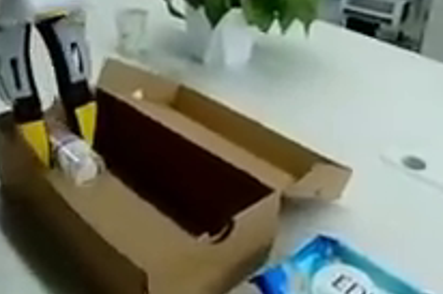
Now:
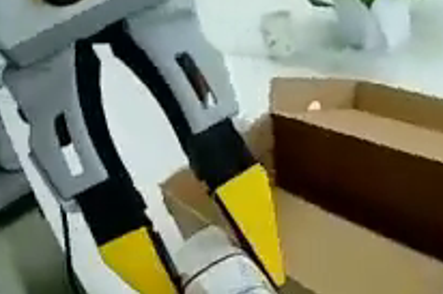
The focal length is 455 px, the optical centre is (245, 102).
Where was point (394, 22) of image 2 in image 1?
[235, 48]
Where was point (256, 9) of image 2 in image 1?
[121, 3]
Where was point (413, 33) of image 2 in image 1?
[252, 63]
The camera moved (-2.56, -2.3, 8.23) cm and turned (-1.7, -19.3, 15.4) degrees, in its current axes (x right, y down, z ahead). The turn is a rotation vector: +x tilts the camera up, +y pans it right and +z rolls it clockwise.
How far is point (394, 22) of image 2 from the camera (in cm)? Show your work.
Same point in image 1: (235, 48)
Lens distortion: too large to triangulate
Estimated depth ≈ 79.3 cm
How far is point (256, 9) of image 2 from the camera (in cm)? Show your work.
Same point in image 1: (121, 3)
Lens distortion: too large to triangulate
Estimated depth ≈ 130.2 cm
